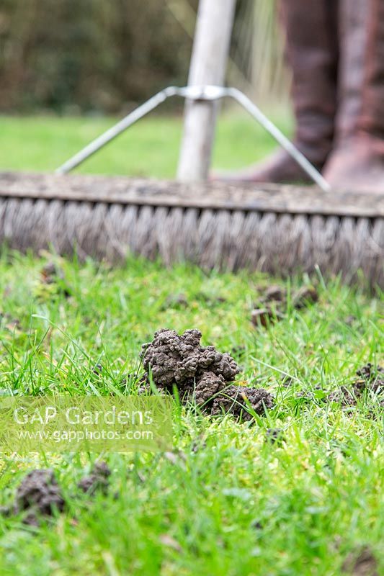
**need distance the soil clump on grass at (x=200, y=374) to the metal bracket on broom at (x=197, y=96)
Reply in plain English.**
About 38.0 cm, straight-line.

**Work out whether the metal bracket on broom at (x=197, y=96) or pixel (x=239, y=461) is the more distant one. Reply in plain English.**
I think the metal bracket on broom at (x=197, y=96).

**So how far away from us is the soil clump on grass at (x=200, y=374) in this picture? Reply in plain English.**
The camera is 55.5 cm from the soil clump on grass at (x=200, y=374).

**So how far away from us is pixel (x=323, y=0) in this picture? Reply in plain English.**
103.3 cm from the camera.

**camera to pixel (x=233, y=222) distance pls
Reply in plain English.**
That's 78.1 cm.

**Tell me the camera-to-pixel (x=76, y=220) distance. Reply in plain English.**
I'd say 79.9 cm.

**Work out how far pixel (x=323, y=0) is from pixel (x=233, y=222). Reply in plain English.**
Roughly 36.5 cm in a straight line.

